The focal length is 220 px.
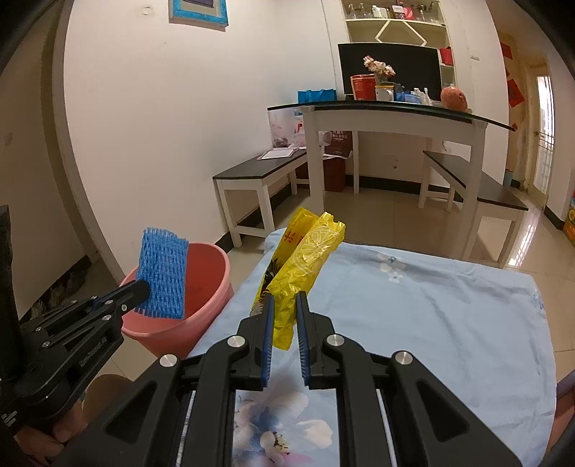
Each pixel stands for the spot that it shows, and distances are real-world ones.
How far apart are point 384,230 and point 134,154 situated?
1.39 meters

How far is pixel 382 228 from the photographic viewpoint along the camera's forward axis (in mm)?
1319

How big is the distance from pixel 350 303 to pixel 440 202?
1.78m

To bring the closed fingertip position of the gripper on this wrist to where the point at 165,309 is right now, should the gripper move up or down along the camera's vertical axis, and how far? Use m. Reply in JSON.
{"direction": "down", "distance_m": 0.023}

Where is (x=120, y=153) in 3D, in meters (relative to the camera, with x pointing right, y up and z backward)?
(-0.621, 0.335, -0.601)

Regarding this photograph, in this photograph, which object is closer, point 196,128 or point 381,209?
point 196,128

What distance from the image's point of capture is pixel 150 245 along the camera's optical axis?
0.19 m

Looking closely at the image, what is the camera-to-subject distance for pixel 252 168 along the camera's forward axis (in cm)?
111.2

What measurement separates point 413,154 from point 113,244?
81.55 inches

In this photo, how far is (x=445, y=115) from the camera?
0.46 metres

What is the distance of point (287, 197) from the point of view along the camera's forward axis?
6.093 ft

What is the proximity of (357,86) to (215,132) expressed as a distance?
3.309 ft

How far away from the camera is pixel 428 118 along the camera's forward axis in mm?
499

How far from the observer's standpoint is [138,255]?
0.76m

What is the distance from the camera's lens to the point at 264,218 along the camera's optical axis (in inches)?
43.16

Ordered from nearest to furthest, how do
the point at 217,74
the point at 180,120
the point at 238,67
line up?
the point at 180,120, the point at 217,74, the point at 238,67

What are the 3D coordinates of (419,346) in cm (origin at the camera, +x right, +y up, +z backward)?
(15.9, -12.3, -20.7)

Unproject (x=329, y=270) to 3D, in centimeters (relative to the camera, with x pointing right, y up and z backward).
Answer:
(6.7, -4.2, -34.2)

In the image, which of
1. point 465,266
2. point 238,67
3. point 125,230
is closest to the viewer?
point 465,266

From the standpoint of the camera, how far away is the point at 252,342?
81 mm

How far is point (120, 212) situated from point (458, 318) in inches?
39.12

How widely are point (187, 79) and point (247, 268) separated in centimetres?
102.5

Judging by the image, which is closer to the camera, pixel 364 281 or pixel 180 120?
pixel 364 281

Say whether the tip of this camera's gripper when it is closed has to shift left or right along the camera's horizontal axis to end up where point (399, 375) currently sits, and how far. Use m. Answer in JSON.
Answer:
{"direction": "right", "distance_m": 0.035}

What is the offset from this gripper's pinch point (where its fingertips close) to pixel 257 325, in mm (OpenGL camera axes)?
(-14, 1, 39)

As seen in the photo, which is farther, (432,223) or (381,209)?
(381,209)

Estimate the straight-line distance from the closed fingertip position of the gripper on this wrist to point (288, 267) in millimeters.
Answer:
23
